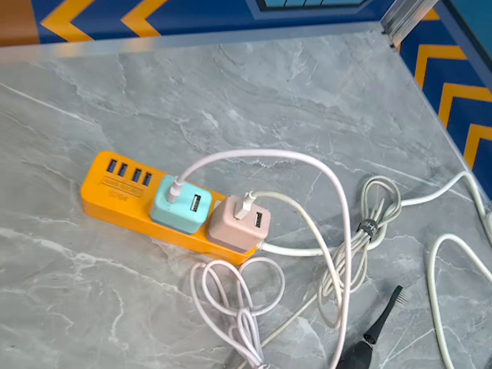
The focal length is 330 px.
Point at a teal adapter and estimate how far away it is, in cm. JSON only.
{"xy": [183, 215], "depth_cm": 24.9}
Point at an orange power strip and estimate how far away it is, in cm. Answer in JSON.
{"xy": [117, 191], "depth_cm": 28.2}
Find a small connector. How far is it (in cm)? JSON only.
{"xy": [235, 231], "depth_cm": 26.3}
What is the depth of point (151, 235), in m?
0.303
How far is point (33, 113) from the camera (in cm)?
31.1
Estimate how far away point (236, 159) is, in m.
0.375
